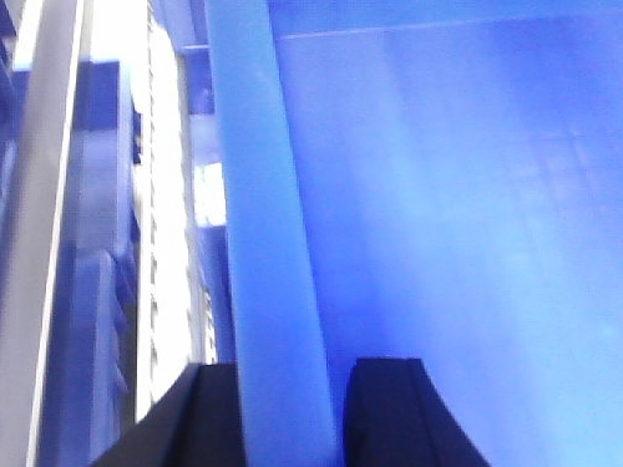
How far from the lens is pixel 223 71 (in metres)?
0.158

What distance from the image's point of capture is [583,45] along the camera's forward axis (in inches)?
14.20

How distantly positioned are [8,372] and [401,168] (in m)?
0.229

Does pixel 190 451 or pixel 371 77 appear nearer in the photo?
pixel 190 451

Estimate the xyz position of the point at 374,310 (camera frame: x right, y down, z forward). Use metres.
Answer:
(0.028, 0.035, 0.280)

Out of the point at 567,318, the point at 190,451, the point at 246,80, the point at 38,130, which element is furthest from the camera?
the point at 38,130

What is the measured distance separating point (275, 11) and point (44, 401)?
0.242 m

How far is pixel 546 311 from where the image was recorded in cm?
27.8

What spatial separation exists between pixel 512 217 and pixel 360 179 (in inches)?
2.94

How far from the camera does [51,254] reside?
1.220 ft

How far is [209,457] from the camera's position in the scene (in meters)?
0.089

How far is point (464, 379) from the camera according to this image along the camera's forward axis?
265 mm

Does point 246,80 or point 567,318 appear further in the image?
point 567,318

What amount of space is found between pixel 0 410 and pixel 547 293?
0.270 meters

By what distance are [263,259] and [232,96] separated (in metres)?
0.049

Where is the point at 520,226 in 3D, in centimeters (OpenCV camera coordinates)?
(9.8, -0.4, 29.8)

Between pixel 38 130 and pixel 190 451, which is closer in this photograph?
pixel 190 451

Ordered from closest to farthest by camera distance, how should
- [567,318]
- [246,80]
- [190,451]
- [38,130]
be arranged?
[190,451] → [246,80] → [567,318] → [38,130]

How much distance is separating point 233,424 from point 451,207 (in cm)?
22.3

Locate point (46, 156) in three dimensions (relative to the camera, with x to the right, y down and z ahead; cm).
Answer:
(-17.7, -5.2, 40.9)

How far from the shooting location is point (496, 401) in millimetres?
264

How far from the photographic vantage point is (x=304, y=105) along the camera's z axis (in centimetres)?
33.1

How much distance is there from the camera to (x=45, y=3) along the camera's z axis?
488 millimetres
